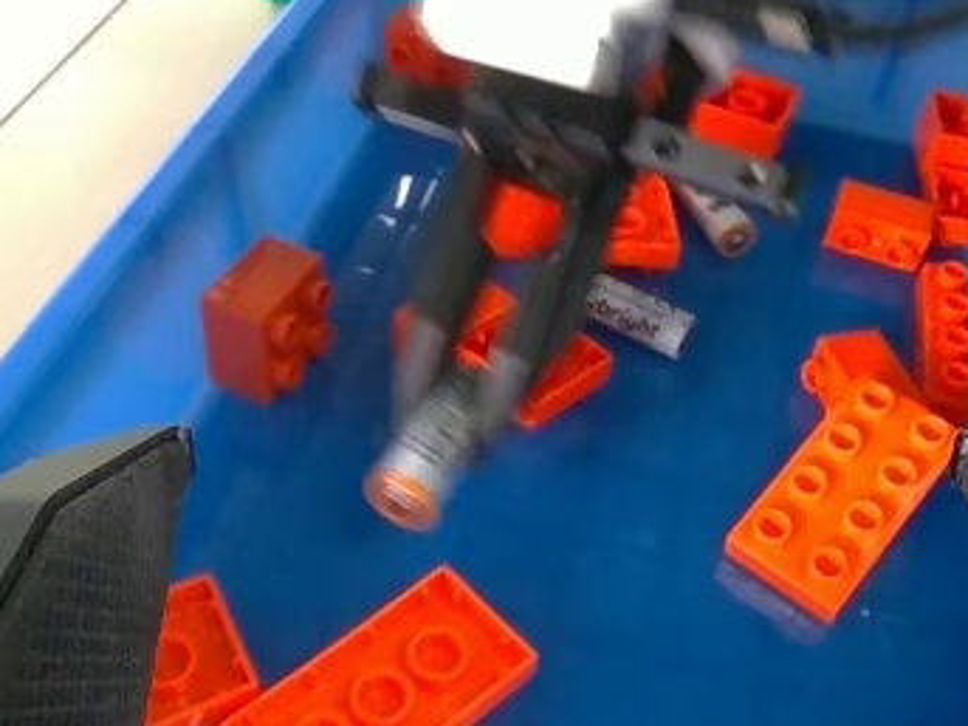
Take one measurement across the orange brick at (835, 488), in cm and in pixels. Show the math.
Real size: about 2.9 cm
Edge pixels: (793, 457), (895, 532)
Size in pixels = sqrt((895 - 793)^2 + (532 - 457)^2) = 127 px
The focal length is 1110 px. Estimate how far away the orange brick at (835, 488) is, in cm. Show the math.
Depth = focal length * real size / size in pixels = 1110 * 2.9 / 127 = 25.3 cm
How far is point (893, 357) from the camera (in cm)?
29.7
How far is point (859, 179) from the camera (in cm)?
37.4
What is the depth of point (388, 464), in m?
0.262
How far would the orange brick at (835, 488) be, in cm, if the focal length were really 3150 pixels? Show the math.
Depth = focal length * real size / size in pixels = 3150 * 2.9 / 127 = 71.9 cm
